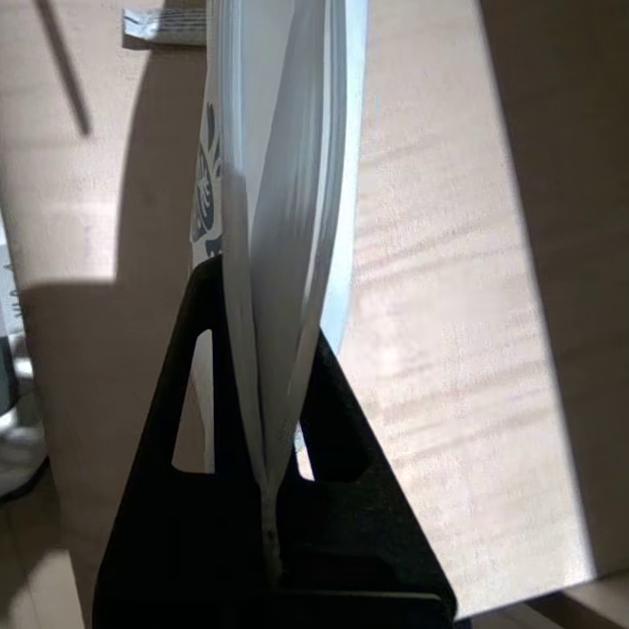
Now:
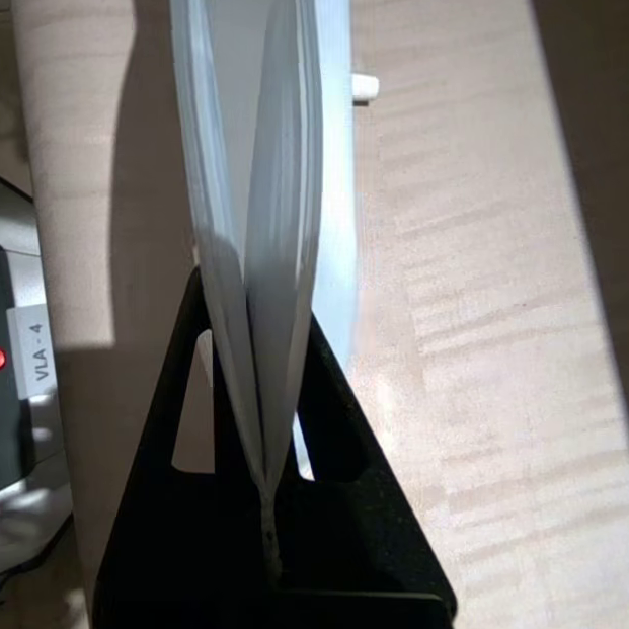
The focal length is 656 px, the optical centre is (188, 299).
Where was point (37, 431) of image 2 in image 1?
[19, 367]
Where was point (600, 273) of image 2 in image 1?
[524, 200]
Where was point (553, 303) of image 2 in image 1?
[481, 229]
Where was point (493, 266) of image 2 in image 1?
[425, 197]
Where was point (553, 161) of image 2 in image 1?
[483, 93]
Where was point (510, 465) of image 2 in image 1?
[439, 379]
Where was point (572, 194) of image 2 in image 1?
[500, 125]
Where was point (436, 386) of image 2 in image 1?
[371, 311]
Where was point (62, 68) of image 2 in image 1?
[6, 19]
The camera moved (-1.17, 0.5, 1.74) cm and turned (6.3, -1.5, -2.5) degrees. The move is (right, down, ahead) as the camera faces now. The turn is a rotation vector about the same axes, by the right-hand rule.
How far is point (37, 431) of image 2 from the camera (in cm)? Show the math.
In image 1: (19, 367)
Lens distortion: small
With the camera's turn undone = (19, 367) rotated by (-6.3, 1.5, 2.5) degrees = (30, 433)
Shift in x = 30 - 37 = -7 px, too small to triangulate
Depth ~ 72.2 cm
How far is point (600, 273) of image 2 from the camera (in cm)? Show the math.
In image 1: (524, 200)
Lens distortion: small
With the camera's turn undone = (524, 200) rotated by (-6.3, 1.5, 2.5) degrees = (545, 287)
Shift in x = 545 - 600 = -55 px
Pixels from centre = 545 - 188 = 357 px
Depth = (focal length * move right - pixels from centre * move ahead) / shift = (656 * (-1.17) - 357 * 1.74) / (-55) = (-767.52 - 621.18) / (-55) = -1388.7 / (-55) = 25.2 cm
